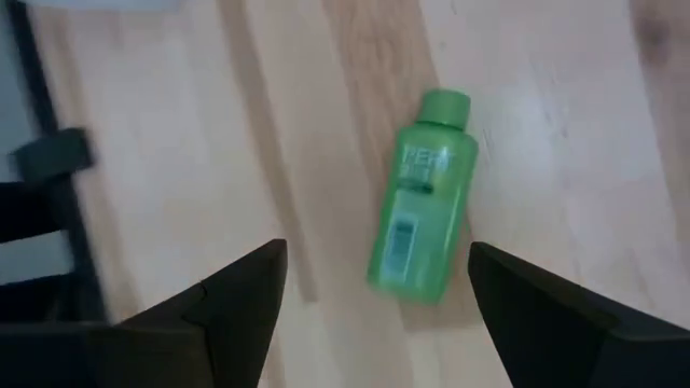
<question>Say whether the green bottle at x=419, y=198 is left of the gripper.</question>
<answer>no</answer>
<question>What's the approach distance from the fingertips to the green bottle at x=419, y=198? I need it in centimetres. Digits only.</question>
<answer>5</answer>
